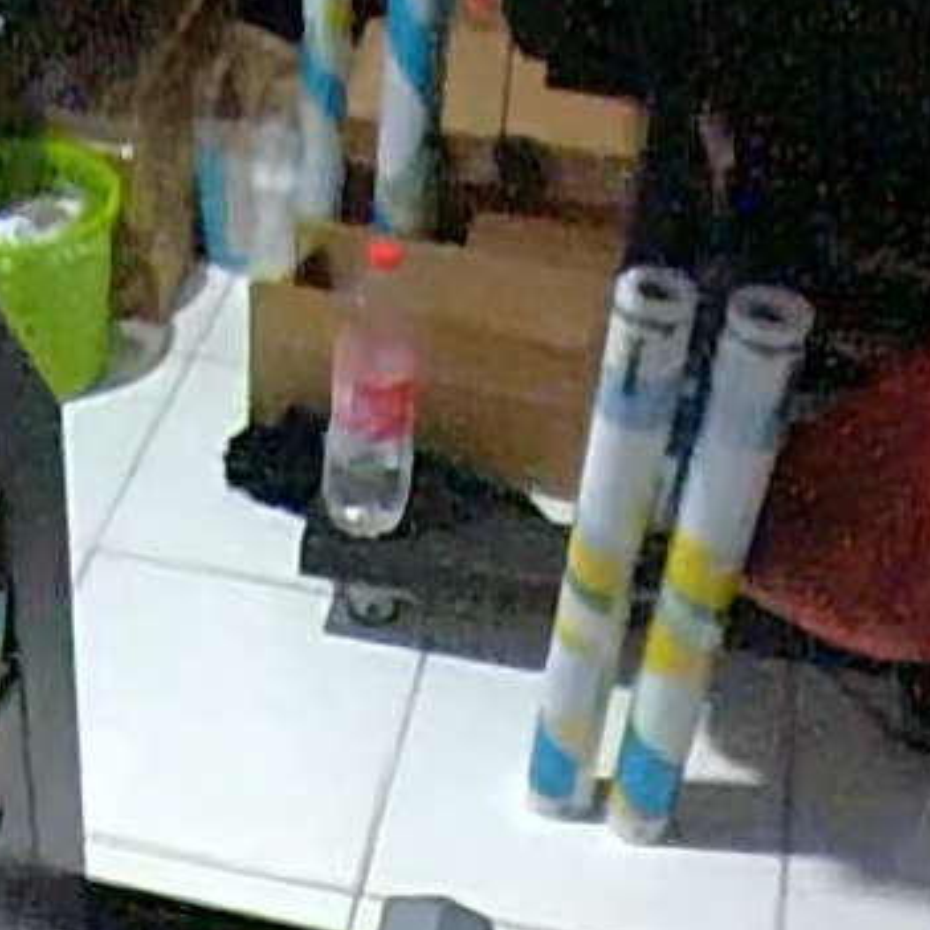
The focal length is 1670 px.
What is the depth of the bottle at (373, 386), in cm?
168.3
